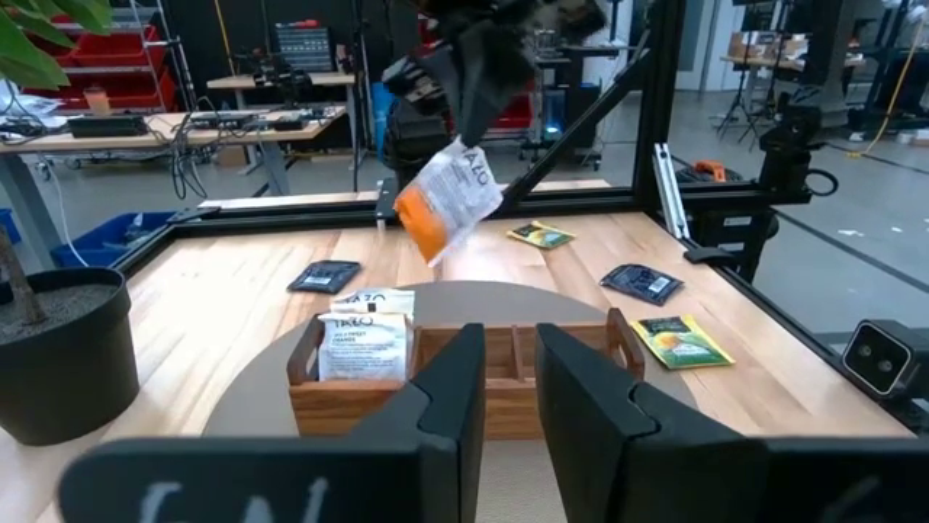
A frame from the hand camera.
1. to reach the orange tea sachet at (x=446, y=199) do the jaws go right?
no
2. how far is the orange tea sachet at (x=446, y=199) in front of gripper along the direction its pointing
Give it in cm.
21.8
